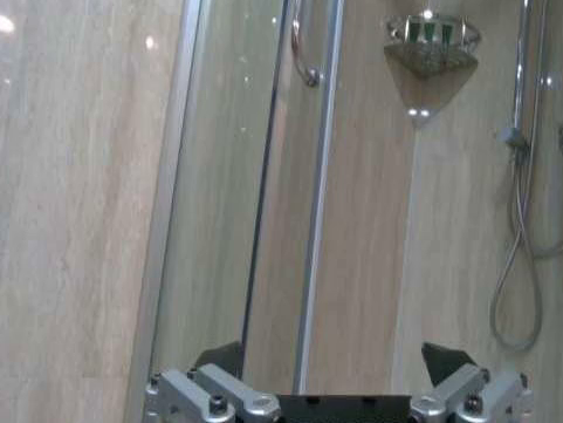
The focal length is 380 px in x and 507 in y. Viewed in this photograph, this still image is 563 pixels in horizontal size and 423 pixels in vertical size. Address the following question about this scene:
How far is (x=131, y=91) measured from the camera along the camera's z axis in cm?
81.3

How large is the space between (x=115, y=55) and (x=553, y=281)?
109.3 centimetres

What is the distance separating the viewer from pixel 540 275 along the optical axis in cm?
93.7

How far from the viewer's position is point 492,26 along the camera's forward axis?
1.164 metres

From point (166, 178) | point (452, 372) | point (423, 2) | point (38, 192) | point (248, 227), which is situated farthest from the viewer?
point (423, 2)

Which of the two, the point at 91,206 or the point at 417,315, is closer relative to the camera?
the point at 91,206

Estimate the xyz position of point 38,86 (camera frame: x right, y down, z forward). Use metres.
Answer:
(-0.435, -0.168, 0.728)

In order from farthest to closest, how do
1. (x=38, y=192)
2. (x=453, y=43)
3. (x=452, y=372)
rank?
1. (x=453, y=43)
2. (x=38, y=192)
3. (x=452, y=372)

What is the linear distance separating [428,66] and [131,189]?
39.27 inches

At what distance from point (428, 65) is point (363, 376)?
811 mm

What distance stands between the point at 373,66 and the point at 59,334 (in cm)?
101.2

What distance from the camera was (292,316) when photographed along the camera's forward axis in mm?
1023

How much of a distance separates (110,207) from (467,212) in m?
0.972

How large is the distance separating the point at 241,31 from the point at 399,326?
84.7 centimetres

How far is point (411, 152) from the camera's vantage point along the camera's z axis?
1321 mm

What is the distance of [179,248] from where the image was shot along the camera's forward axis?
83.8 centimetres

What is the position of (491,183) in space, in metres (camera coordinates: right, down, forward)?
(0.624, -0.064, 1.087)

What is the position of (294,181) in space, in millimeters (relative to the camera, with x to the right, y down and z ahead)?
(37, -63, 1046)

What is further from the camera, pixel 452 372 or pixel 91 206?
pixel 91 206

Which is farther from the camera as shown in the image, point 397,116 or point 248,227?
point 397,116

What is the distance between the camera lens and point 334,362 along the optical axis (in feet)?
3.672

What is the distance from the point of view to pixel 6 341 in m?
0.699

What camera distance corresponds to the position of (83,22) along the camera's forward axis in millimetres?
767
